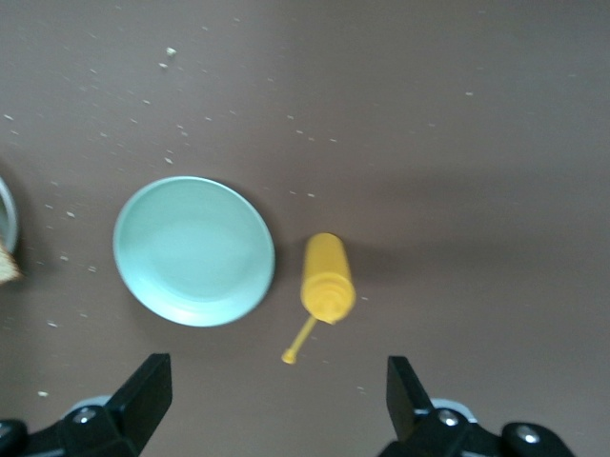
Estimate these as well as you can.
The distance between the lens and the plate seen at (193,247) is 47.7 centimetres.
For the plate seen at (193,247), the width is 20.0 centimetres.
